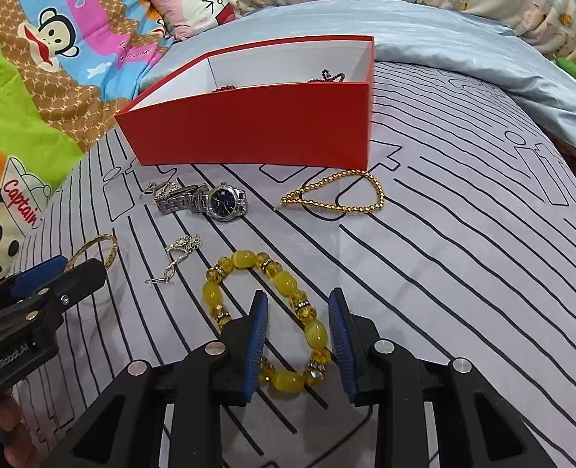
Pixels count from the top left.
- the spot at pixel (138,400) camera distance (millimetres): 52
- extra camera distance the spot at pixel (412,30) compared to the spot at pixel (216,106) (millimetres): 220
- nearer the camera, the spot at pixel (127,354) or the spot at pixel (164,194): spot at pixel (127,354)
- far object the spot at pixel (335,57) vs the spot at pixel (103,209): spot at pixel (335,57)
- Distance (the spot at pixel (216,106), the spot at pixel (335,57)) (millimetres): 187
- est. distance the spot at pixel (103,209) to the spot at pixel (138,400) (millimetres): 228
